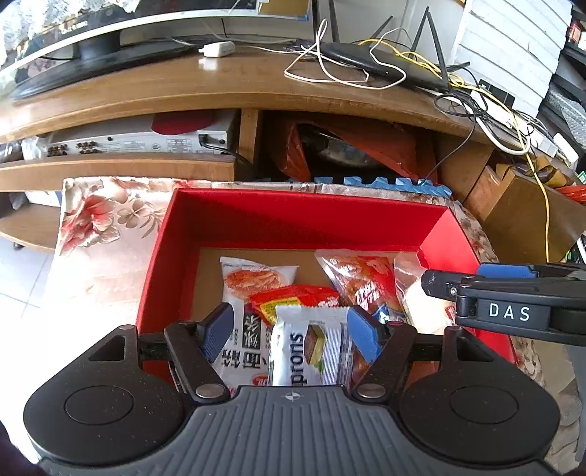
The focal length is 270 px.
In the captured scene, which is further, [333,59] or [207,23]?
[207,23]

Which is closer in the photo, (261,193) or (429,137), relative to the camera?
(261,193)

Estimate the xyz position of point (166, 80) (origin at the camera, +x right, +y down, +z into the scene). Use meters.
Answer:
(-0.155, -0.206, 0.266)

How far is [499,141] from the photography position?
304 mm

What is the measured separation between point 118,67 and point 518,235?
0.795m

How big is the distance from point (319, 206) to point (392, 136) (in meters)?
0.257

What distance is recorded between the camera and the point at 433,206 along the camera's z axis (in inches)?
10.32

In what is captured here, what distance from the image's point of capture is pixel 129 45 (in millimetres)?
417

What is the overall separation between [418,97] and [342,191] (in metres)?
0.200

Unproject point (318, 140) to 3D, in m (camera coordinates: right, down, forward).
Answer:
(0.039, -0.161, 0.390)

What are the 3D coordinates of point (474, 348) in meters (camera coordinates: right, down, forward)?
(0.062, 0.034, 0.074)

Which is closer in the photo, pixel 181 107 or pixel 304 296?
pixel 304 296

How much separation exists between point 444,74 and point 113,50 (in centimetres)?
69.1

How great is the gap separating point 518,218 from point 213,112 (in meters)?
0.539

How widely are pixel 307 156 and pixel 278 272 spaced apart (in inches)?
9.03

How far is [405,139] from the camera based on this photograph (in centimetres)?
41.6

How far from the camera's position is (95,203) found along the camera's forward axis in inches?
11.20

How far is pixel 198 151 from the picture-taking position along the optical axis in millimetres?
310

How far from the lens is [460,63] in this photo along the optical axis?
0.478 metres

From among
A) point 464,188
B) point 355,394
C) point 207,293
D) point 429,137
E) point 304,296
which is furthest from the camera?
point 429,137

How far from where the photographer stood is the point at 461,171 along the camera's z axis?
0.460 meters

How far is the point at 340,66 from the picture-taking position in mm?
372

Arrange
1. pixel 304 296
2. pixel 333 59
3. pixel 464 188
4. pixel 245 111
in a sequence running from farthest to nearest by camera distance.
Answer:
pixel 464 188
pixel 333 59
pixel 245 111
pixel 304 296
